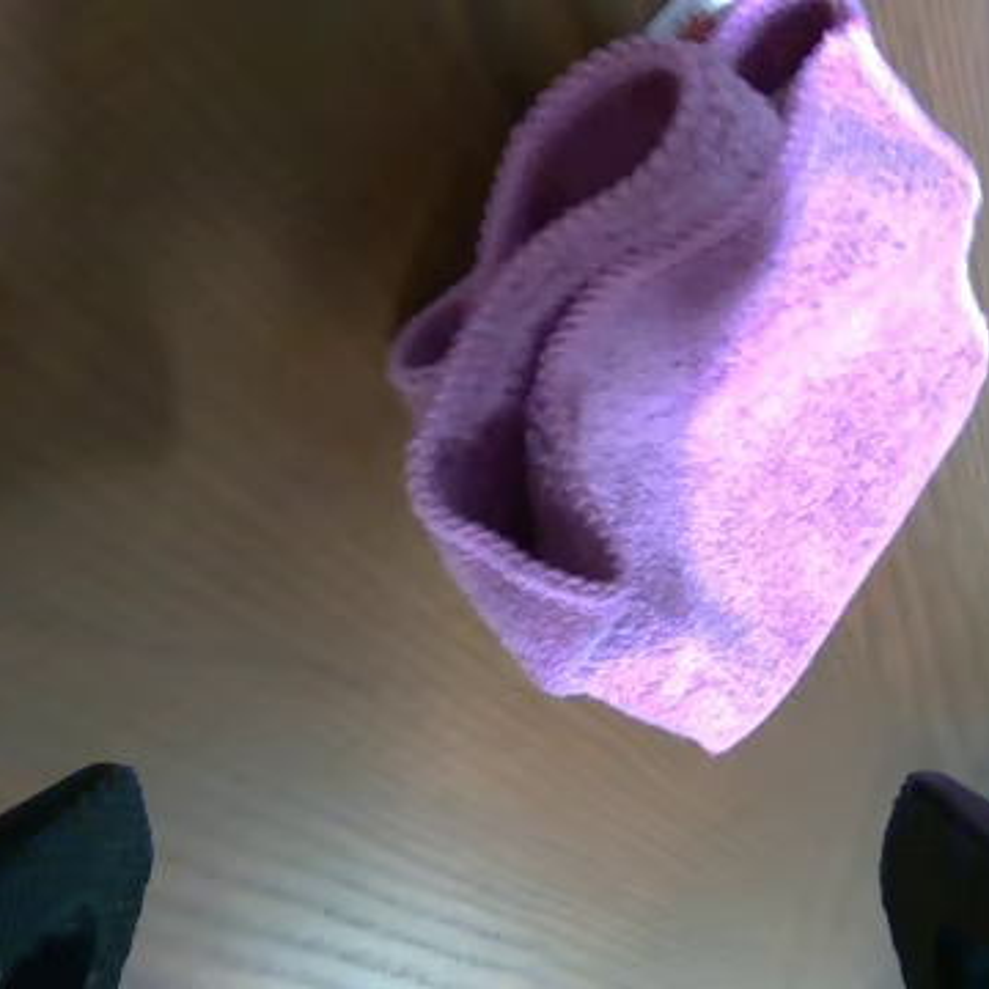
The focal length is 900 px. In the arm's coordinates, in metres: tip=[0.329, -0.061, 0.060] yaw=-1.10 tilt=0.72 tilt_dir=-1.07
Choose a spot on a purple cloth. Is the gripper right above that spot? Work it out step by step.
Purple cloth: at (693, 369)
Where the gripper would land: (202, 554)
Error right in the picture ≈ 0.081 m
Error up in the picture ≈ 0.024 m
Picture right, in the arm's axes = (cos(yaw), sin(yaw)) = (cos(-1.10), sin(-1.10)) = (0.454, -0.891)
Picture up, in the arm's axes = (-sin(yaw), cos(yaw)) = (0.891, 0.454)
Move = error right × picture right + error up × picture up = 0.081 × (0.454, -0.891) + 0.024 × (0.891, 0.454) = (0.058, -0.061) m
Target = tip + move = (0.329, -0.061) + (0.058, -0.061) = (0.387, -0.122) m
Length of the move = √(0.058² + (-0.061)²) = 0.084 m
Lined up (within 0.02 m)? 0.084 ≥ 0.02, so no
